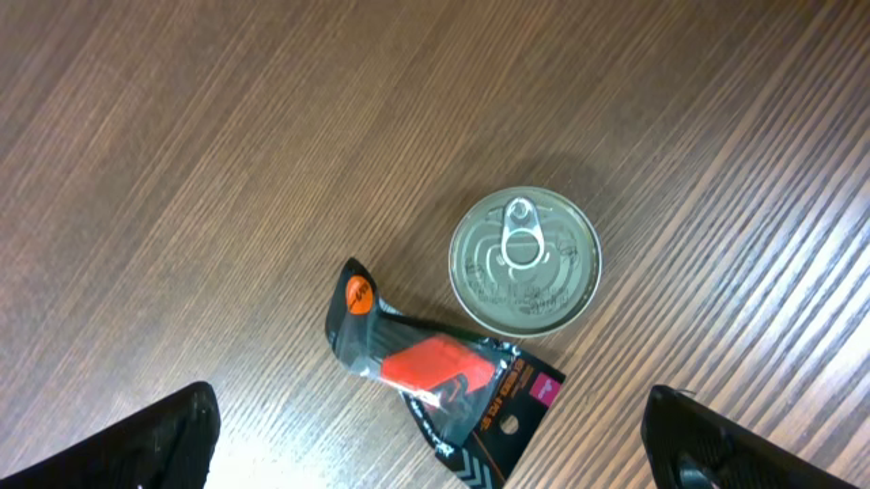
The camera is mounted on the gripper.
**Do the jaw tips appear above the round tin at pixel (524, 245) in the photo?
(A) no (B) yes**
(A) no

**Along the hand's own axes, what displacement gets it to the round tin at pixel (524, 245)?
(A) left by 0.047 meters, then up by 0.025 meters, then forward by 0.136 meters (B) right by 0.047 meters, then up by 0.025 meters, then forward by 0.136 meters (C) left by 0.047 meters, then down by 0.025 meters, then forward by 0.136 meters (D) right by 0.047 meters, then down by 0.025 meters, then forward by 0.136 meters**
(D) right by 0.047 meters, then down by 0.025 meters, then forward by 0.136 meters

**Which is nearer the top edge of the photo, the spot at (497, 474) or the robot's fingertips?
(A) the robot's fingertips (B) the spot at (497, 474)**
(A) the robot's fingertips

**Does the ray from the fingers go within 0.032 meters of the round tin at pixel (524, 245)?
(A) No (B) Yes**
(A) No

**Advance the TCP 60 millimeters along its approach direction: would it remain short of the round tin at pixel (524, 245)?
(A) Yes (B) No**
(A) Yes

